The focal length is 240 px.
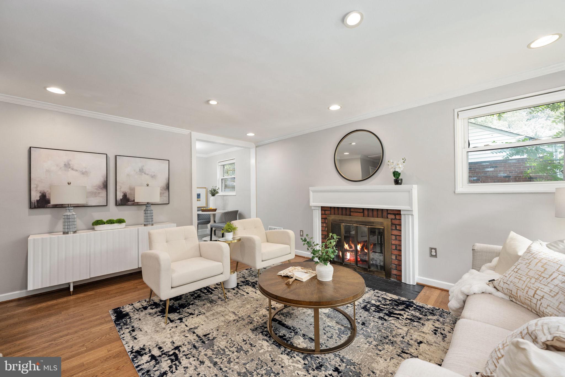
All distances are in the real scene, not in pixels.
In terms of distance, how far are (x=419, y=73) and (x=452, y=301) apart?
6.89ft

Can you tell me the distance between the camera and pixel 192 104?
3113 millimetres

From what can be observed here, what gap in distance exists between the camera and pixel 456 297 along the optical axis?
1.81 meters

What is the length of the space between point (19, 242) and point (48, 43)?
2.49 metres

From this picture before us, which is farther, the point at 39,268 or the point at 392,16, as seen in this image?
the point at 39,268

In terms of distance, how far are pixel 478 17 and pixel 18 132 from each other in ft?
15.6

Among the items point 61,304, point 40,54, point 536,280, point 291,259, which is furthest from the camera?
point 291,259

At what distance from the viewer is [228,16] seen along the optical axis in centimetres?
160

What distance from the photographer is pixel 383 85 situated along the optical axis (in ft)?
8.73

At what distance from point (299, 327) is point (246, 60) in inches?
95.5

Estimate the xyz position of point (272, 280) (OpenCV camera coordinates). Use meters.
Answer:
(-0.09, 0.83, 2.16)

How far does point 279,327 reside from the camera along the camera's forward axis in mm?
2146

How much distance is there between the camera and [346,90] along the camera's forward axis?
276 cm

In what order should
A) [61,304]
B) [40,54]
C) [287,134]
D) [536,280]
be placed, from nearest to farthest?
1. [536,280]
2. [40,54]
3. [61,304]
4. [287,134]

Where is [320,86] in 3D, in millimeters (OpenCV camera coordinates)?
(422, -1135, 2658)

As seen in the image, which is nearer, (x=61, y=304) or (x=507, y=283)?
(x=507, y=283)

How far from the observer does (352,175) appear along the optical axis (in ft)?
12.6

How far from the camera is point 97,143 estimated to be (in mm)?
3475

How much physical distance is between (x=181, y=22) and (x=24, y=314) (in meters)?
3.27

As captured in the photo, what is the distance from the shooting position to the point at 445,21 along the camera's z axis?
1671 mm

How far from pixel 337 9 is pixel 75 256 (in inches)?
152

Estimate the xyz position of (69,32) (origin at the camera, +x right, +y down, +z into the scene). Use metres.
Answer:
(-1.54, -1.12, 1.73)

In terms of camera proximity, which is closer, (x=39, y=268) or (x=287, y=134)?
(x=39, y=268)
